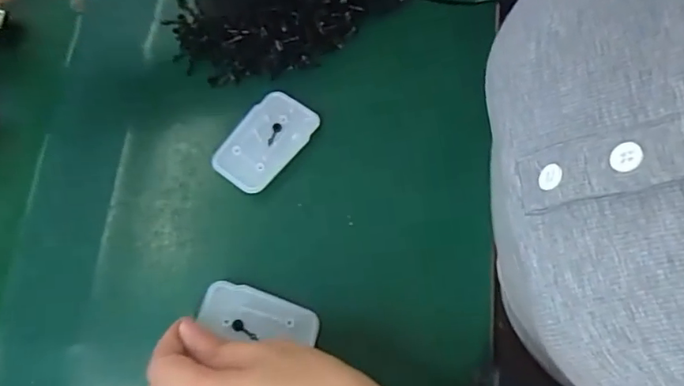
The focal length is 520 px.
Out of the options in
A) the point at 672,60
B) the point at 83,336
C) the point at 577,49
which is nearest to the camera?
the point at 672,60

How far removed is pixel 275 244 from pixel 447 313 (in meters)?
0.116

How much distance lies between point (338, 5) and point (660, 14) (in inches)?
9.03

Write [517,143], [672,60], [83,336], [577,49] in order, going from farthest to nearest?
[83,336]
[517,143]
[577,49]
[672,60]

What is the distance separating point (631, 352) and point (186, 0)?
13.35 inches

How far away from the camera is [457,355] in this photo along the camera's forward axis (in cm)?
30.6

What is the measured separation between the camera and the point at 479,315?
313 mm

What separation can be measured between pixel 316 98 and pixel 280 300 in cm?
13.6

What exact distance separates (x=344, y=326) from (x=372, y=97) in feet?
0.503

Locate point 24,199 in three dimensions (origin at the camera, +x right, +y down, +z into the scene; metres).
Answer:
(-0.203, 0.004, 0.335)

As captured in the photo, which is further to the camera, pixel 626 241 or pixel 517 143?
pixel 517 143

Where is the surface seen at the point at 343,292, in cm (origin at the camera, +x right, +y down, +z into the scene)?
(0.1, 6.2, 33.0)

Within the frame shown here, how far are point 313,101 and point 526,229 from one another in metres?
0.178

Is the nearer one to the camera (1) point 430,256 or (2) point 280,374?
(2) point 280,374

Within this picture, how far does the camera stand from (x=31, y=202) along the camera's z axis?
33.4 centimetres

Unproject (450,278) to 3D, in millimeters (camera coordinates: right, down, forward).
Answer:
(67, 53, 325)

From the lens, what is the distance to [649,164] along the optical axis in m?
0.186

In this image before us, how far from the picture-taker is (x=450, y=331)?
0.313 m

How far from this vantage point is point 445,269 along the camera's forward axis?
327 mm

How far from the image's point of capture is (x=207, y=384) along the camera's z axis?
0.241 meters

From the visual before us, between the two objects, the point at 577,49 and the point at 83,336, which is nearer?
the point at 577,49

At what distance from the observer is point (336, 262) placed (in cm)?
33.5

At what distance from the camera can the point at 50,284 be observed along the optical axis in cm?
31.5
